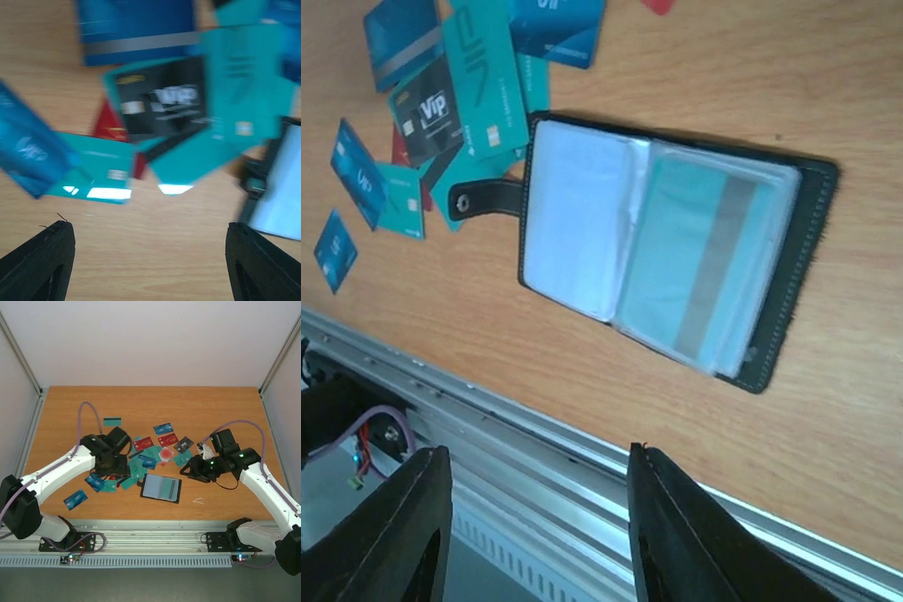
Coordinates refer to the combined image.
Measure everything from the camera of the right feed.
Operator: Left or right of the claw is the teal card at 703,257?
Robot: right
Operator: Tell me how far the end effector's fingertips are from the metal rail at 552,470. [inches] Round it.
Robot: 10
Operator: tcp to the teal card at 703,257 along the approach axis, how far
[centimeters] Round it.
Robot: 13
